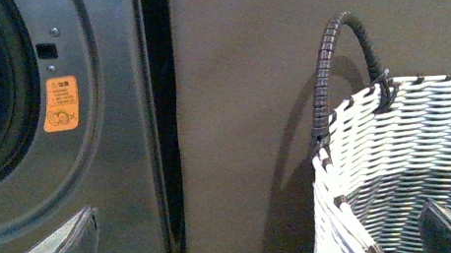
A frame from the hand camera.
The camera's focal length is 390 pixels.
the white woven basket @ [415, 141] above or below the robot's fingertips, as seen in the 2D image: above
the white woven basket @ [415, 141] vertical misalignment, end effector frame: down 16.2 centimeters
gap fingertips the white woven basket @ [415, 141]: 39.3 centimeters
